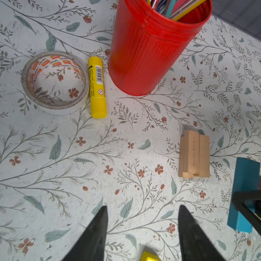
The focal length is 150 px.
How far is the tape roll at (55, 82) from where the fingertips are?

Around 24.5 centimetres to the tape roll at (55, 82).

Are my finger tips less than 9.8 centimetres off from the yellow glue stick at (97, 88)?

nope

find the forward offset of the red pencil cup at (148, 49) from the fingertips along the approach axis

14.6 centimetres.

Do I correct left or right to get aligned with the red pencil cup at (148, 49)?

I'm going with right.

